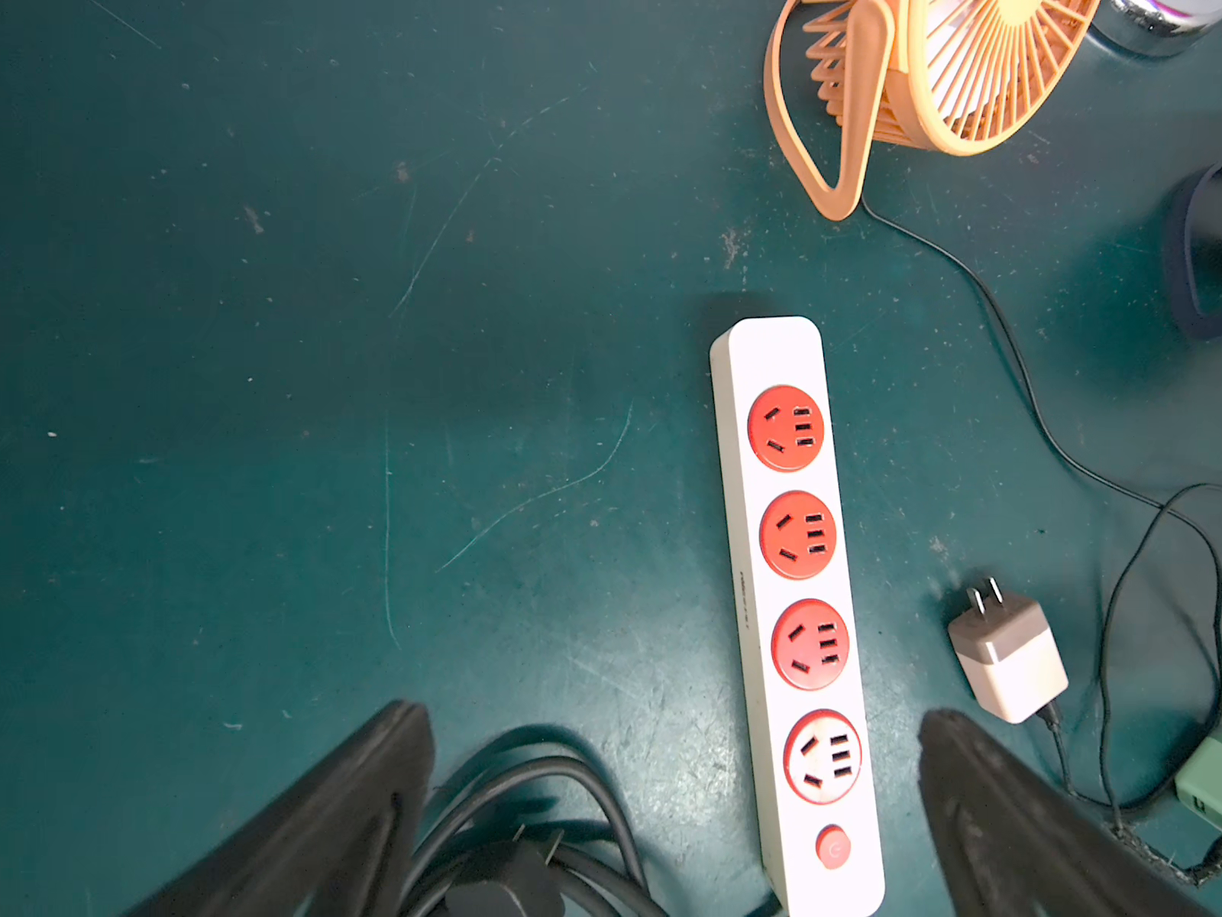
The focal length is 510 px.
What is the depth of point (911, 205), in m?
0.282
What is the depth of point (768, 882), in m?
0.239
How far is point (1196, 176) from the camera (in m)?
0.326
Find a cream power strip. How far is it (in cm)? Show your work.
Pixel: (772, 412)
Endpoints: (739, 625), (853, 613)
Span in the image = √((853 − 739)² + (625 − 613)²) = 115 px
Actual span ≈ 5.1 cm
Distance from the camera = focal length × actual span / span in the image = 510 × 5.1 / 115 = 22.6 cm
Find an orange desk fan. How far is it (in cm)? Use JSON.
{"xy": [945, 90], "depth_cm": 21.1}
